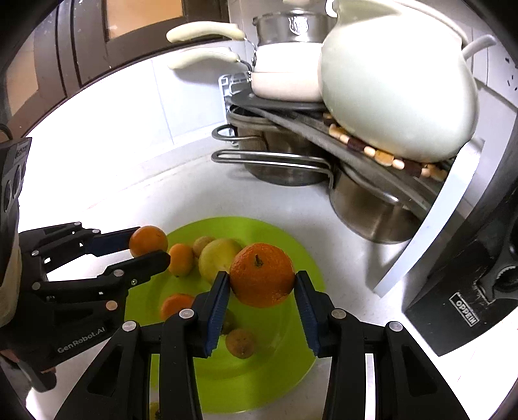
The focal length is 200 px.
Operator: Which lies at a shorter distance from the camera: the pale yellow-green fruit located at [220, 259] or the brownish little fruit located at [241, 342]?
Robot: The brownish little fruit is in front.
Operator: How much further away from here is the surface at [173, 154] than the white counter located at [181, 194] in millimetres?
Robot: It's 49 millimeters farther away.
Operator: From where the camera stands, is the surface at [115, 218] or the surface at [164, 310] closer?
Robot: The surface at [164, 310], by the look of it.
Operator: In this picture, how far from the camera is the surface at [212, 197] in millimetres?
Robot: Roughly 309 millimeters.
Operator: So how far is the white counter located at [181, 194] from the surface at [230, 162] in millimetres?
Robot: Somewhere around 122 millimeters.
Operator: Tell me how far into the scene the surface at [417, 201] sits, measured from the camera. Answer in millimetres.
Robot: Approximately 100 millimeters.
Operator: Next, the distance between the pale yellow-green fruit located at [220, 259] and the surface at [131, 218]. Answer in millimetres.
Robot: My estimate is 226 millimeters.
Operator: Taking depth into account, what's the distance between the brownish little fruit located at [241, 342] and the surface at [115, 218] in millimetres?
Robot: The distance is about 316 millimeters.
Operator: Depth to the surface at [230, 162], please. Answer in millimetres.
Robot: Close to 254 millimeters.
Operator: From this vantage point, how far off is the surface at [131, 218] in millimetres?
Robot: The camera is 291 millimeters from the surface at [131, 218].
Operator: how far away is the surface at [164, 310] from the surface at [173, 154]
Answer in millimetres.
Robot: approx 329 millimeters
